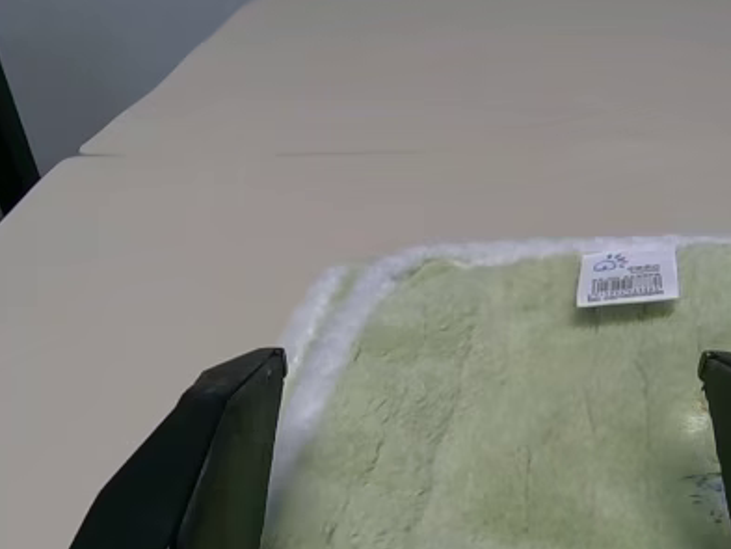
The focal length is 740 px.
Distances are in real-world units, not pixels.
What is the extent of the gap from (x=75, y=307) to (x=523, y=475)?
0.21m

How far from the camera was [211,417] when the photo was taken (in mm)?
93

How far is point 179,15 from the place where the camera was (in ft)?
4.30

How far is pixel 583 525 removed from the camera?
0.14m

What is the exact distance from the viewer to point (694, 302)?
181mm

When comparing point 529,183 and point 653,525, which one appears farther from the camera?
point 529,183

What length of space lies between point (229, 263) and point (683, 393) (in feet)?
0.69

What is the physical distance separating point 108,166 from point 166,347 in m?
0.21

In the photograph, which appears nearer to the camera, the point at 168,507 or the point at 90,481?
the point at 168,507

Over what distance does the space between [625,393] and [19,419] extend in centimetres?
18.7

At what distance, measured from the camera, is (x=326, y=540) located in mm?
147

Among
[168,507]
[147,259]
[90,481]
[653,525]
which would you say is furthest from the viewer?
[147,259]

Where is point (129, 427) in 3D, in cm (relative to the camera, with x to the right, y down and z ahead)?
(-7.3, 4.8, 23.0)

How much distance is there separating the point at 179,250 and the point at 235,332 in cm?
8.1

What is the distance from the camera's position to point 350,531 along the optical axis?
0.15 meters

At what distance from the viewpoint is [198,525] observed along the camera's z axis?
0.08 meters

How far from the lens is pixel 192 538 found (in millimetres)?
77

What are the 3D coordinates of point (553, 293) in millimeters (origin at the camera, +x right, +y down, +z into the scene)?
(51, 5, 194)

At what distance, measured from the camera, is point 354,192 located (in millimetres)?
378

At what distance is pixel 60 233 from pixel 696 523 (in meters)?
0.32

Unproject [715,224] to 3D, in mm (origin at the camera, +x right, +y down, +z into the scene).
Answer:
(157, -22, 317)

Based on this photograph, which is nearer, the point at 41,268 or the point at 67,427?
the point at 67,427

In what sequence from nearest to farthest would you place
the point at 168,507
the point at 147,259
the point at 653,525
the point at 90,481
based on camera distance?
the point at 168,507, the point at 653,525, the point at 90,481, the point at 147,259
